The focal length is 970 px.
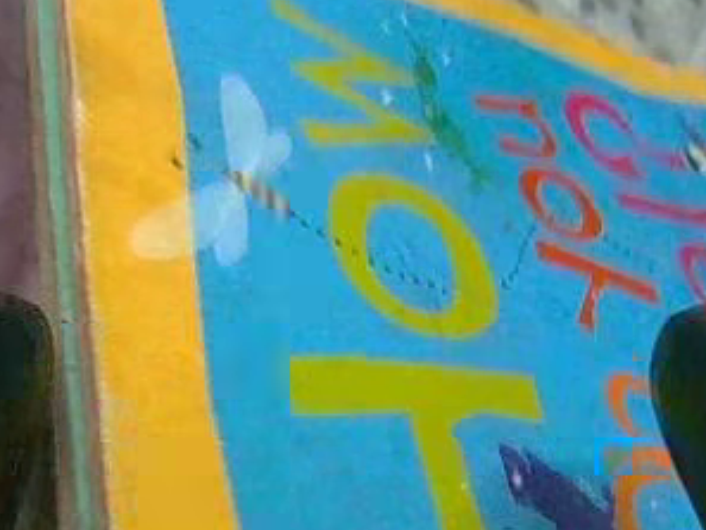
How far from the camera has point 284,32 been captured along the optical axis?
0.467 ft

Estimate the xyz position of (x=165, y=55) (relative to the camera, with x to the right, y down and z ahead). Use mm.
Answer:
(-24, -26, 122)

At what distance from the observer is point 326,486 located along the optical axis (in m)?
0.10

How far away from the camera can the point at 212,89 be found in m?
0.12

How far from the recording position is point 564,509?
11.8cm

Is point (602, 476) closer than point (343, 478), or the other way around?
point (343, 478)

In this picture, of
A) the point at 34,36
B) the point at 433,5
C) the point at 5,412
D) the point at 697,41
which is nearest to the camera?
the point at 5,412

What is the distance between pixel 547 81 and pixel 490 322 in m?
0.07

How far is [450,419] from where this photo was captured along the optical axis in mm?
116

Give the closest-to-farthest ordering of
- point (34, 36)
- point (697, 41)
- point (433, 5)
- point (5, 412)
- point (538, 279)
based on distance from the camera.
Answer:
point (5, 412) < point (34, 36) < point (538, 279) < point (433, 5) < point (697, 41)

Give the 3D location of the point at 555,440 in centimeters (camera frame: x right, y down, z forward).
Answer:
(2.6, 2.3, 12.5)

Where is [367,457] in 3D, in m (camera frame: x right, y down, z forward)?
(0.001, 0.021, 0.105)

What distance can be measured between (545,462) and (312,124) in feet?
0.18

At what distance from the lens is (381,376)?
11.3cm

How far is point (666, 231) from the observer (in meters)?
0.18

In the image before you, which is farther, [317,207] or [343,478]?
[317,207]

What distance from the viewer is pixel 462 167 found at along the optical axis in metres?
0.15

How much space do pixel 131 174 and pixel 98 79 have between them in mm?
14

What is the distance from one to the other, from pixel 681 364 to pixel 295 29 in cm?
7.5

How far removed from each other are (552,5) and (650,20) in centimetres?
3.2

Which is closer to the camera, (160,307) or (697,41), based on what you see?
(160,307)

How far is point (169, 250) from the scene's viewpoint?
105mm
